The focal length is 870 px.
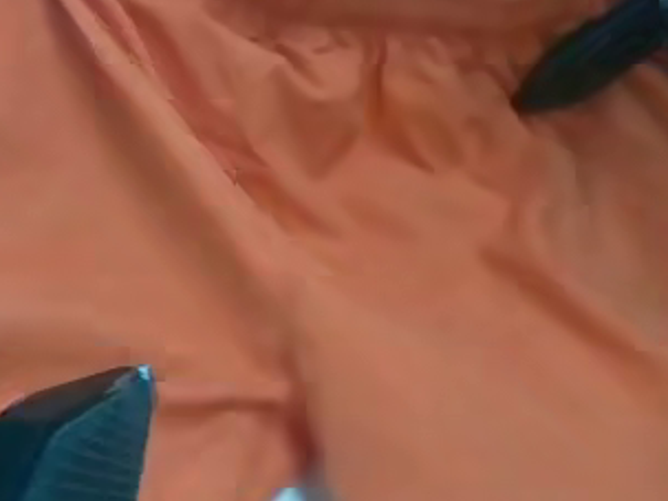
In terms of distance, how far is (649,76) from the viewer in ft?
1.27

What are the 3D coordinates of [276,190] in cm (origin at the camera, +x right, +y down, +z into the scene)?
(-2.3, -2.3, 35.8)

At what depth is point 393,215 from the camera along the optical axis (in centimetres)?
36.3

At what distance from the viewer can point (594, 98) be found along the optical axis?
397 millimetres

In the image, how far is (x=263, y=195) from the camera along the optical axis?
1.167 feet

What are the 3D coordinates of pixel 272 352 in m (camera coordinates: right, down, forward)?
(-0.020, 0.034, 0.288)

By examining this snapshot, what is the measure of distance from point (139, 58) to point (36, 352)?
4.71 inches

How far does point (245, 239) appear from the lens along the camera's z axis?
0.990ft

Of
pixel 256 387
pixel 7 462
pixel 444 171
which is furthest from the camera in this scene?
pixel 444 171

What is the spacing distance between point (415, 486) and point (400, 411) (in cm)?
2.7

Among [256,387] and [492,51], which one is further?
[492,51]

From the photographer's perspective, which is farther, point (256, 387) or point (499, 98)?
point (499, 98)

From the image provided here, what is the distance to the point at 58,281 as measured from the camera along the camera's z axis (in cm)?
29.4

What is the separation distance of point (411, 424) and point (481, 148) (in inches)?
6.59

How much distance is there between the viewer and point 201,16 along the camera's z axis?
0.35 meters

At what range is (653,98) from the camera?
15.36 inches

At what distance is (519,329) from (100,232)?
15.5 cm

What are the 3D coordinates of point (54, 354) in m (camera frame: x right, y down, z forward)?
(-0.088, 0.033, 0.277)

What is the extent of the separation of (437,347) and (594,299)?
75mm

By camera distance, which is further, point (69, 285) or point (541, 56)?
point (541, 56)

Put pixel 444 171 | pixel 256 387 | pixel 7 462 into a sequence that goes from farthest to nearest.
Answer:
1. pixel 444 171
2. pixel 256 387
3. pixel 7 462

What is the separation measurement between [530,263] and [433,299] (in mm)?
48

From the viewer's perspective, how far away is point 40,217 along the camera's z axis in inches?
12.16
